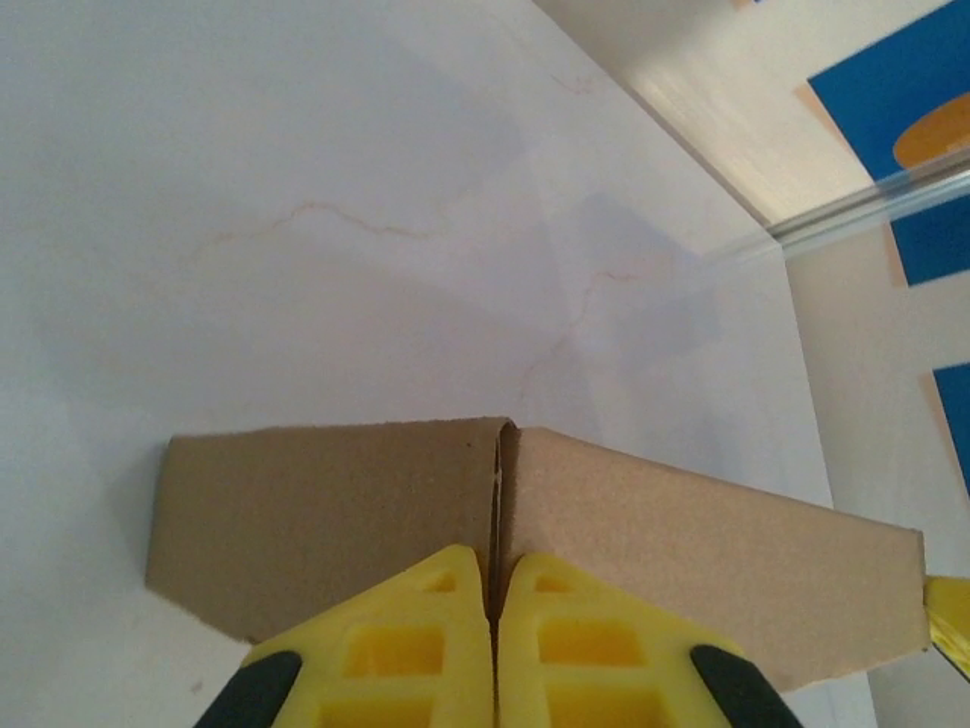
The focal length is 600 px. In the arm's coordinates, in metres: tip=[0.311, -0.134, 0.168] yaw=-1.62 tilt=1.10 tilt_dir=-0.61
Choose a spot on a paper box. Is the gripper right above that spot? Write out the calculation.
Paper box: at (326, 524)
Going straight down, the gripper lands at: (286, 596)
Gap right in the picture ~ -0.006 m, ignoring height (the point only appears right of the landing spot because of the viewpoint)
Gap up in the picture ~ 0.013 m
Picture right, in the arm's axes = (cos(yaw), sin(yaw)) = (cos(-1.62), sin(-1.62)) = (-0.049, -0.999)
Picture up, in the arm's axes = (-sin(yaw), cos(yaw)) = (0.999, -0.049)
Move = gap right * picture right + gap up * picture up = -0.006 * (-0.049, -0.999) + 0.013 * (0.999, -0.049) = (0.013, 0.005) m
New position = tip + move = (0.311, -0.134) + (0.013, 0.005) = (0.324, -0.129) m
Distance to move = sqrt(0.013**2 + 0.005**2) = 0.014 m
Lined up (within 0.02 m)? 0.014 < 0.02, so yes
